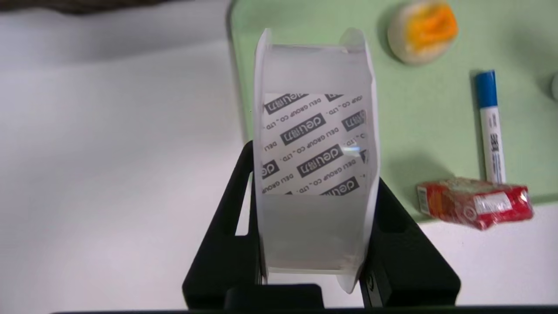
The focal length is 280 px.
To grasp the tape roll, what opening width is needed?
Around 36 mm across.
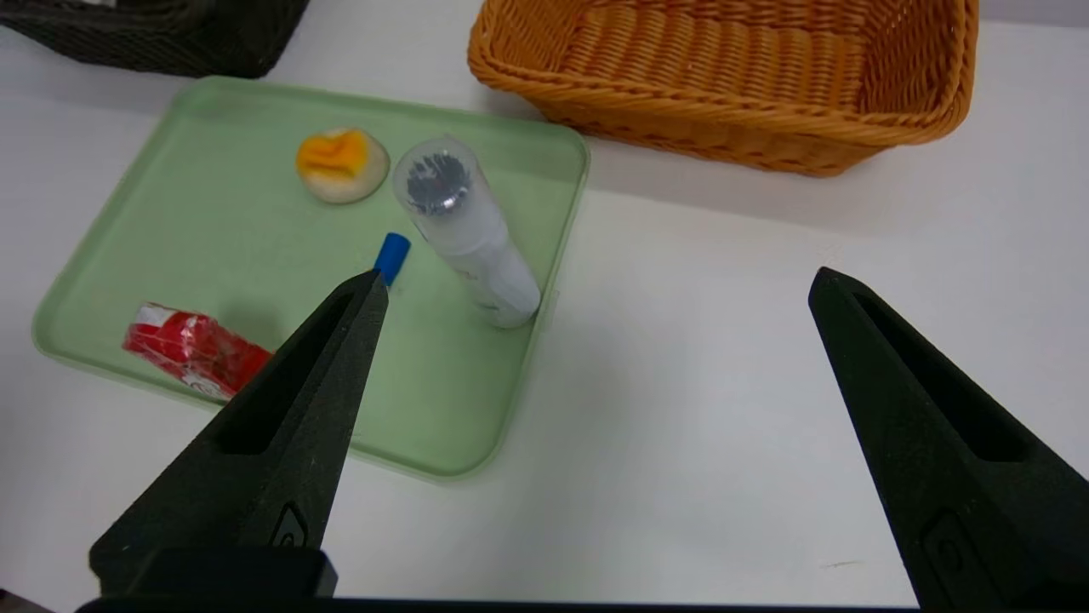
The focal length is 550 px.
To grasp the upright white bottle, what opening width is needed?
Around 38 mm across.
